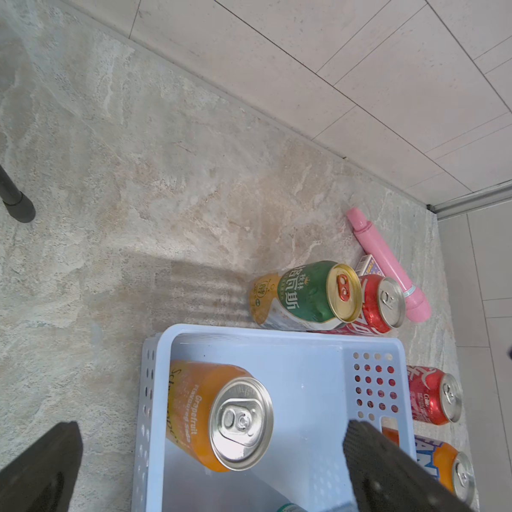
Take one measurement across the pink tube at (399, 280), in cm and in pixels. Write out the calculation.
Actual size ~ 23.0 cm
Opposite edges: (352, 208), (425, 320)
Size in the image = sqrt((425 - 352)**2 + (320 - 208)**2) = 134 px
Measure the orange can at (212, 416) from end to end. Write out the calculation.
Actual size ~ 7.4 cm
Opposite edges: (167, 414), (272, 420)
Size in the image = sqrt((272 - 167)**2 + (420 - 414)**2) = 105 px
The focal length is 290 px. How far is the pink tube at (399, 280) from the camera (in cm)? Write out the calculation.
Depth = focal length * actual size / size in the image = 290 * 23.0 / 134 = 49.8 cm
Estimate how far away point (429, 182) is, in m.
0.621
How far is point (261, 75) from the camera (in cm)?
39.2
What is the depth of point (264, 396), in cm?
19.9
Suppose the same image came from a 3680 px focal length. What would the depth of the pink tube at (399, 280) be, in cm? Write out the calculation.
Depth = focal length * actual size / size in the image = 3680 * 23.0 / 134 = 631.6 cm
